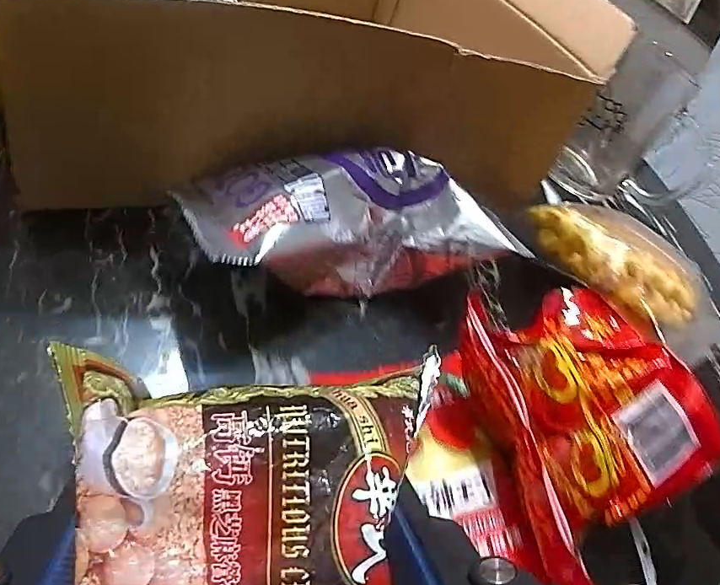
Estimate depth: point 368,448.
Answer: Around 9.8 cm.
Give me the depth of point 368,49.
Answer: It's roughly 15.1 cm from the lens.
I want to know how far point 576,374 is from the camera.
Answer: Point 576,374 sits about 15.1 cm away.
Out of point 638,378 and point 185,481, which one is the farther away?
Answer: Point 638,378 is more distant.
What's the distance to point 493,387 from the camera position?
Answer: Depth: 15.0 cm.
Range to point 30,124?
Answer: 13.6 cm, roughly.
